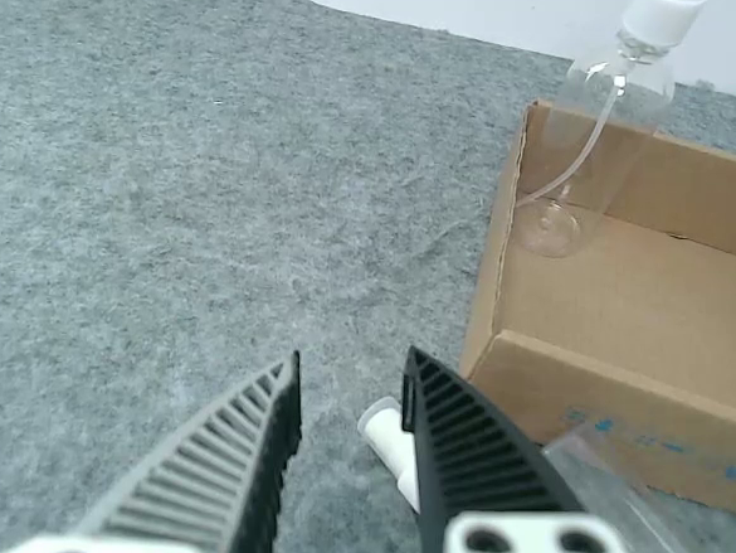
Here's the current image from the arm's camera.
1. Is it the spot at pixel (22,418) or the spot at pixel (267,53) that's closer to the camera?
The spot at pixel (22,418)
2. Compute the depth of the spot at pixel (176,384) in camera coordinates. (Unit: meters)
0.213 m
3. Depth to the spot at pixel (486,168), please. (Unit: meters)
0.330 m
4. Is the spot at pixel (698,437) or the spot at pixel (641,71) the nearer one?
The spot at pixel (698,437)
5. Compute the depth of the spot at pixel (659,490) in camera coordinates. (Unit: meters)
0.201 m
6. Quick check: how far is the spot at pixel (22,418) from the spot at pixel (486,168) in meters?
0.256 m
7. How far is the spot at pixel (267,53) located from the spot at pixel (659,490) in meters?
0.326 m
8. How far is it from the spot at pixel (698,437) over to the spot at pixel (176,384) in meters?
0.179 m
